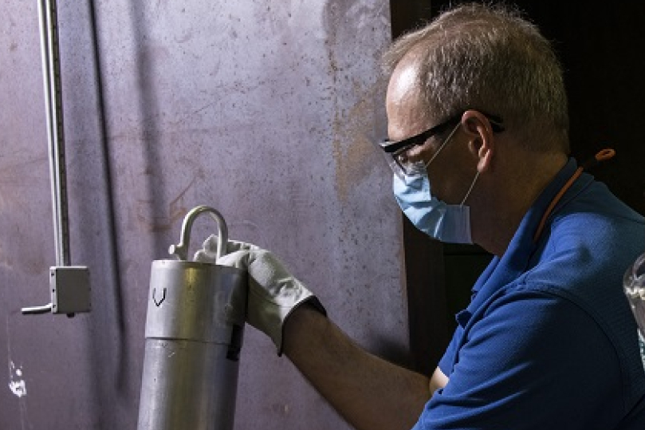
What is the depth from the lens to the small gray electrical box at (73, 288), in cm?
187.3
